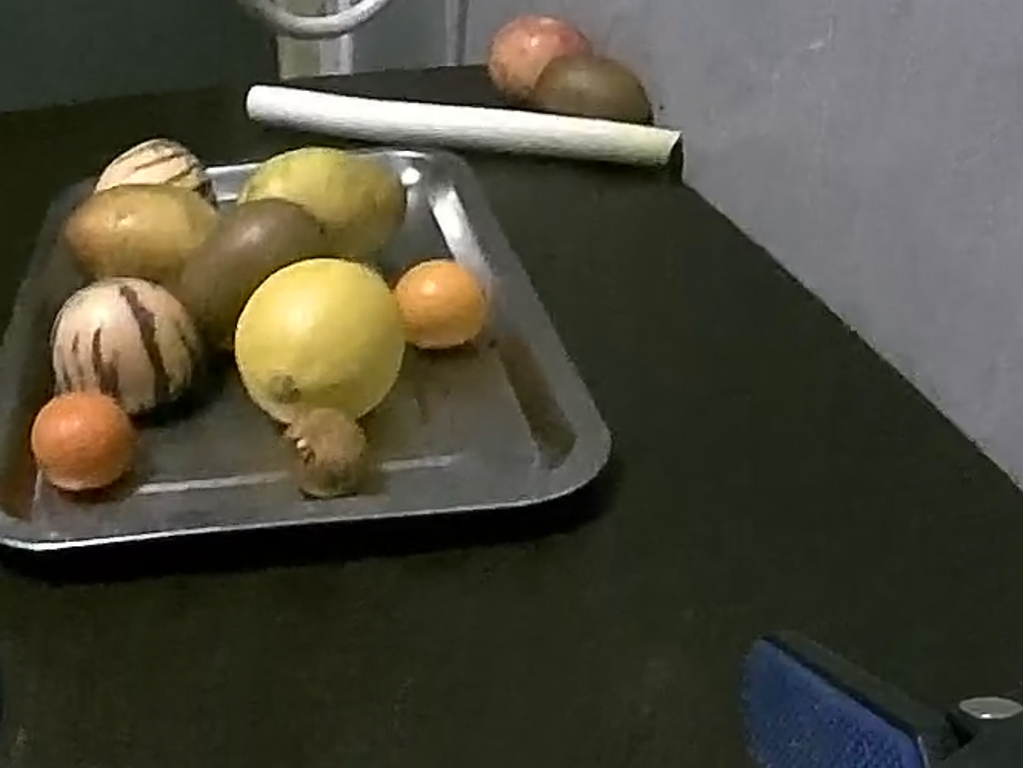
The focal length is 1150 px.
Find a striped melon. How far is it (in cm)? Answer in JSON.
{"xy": [126, 345], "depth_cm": 37.8}
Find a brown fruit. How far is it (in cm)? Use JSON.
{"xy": [589, 88], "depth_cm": 60.6}
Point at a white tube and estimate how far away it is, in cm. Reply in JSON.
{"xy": [459, 126], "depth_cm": 61.2}
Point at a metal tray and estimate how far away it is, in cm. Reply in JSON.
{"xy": [513, 465], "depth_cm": 36.9}
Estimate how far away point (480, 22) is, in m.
0.92
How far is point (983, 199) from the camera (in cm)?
35.2
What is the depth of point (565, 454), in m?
0.36
